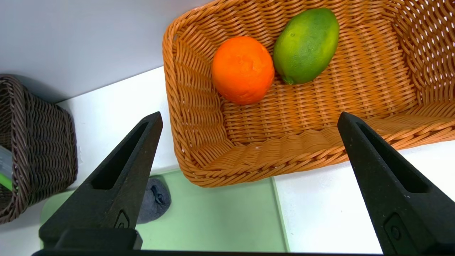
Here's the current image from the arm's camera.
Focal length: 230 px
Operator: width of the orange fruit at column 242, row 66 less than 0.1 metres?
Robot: yes
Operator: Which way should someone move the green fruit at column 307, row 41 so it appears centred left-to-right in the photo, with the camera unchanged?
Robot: left
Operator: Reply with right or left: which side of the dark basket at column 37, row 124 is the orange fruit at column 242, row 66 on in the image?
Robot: right
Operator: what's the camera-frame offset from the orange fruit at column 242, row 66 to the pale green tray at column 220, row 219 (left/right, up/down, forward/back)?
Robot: 0.025 metres left / 0.182 metres down / 0.062 metres forward
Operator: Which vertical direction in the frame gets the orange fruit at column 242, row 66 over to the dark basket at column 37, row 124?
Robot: down
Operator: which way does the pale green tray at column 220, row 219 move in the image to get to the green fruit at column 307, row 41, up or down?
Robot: up
